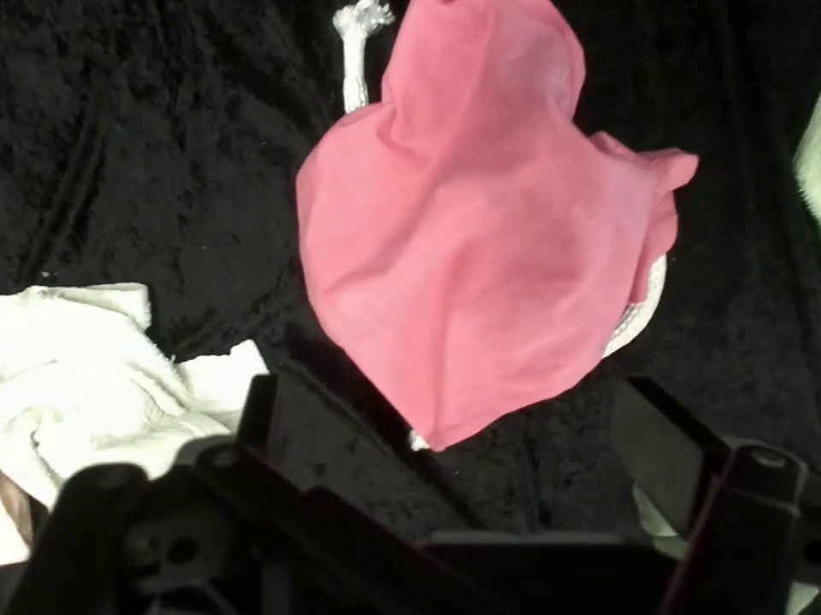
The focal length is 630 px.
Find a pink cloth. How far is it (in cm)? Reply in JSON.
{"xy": [482, 231], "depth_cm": 29.5}
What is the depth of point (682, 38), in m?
0.327
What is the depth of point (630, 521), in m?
0.405
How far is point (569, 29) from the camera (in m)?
0.319
